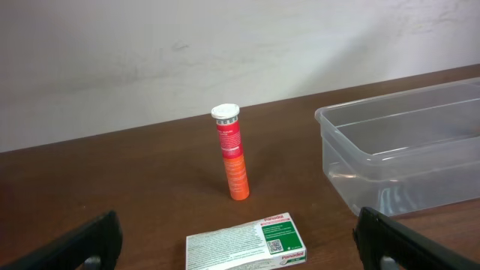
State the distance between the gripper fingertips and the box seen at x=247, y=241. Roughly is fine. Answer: 18 cm
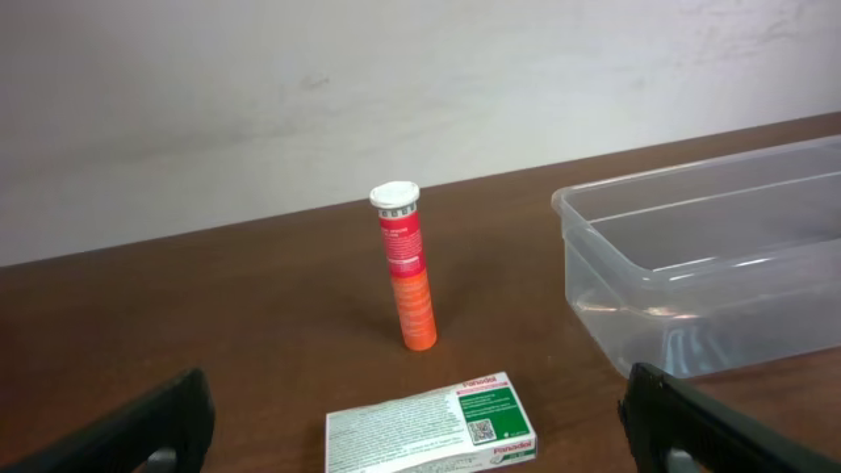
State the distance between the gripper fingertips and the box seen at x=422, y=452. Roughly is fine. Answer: 17 cm
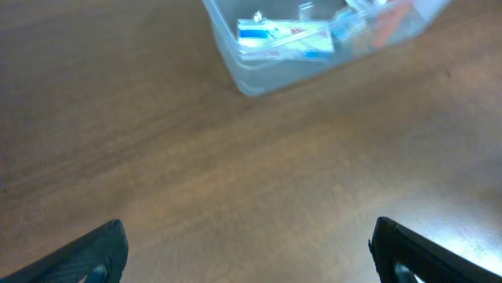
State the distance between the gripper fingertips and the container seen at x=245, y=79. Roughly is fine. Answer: 23 cm
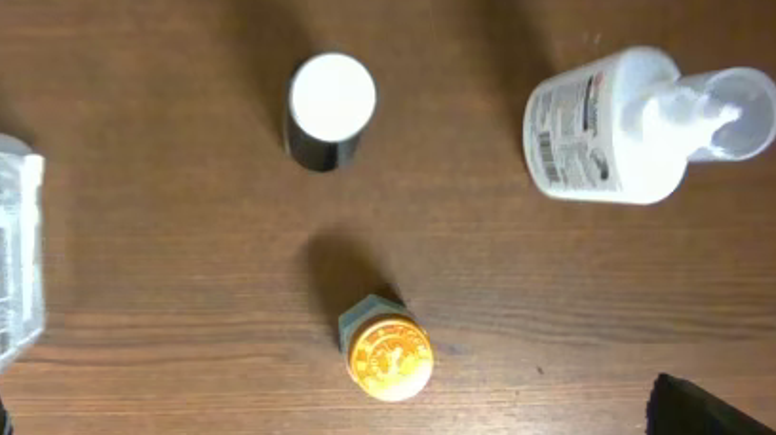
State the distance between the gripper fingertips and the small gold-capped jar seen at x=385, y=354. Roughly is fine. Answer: 20 cm
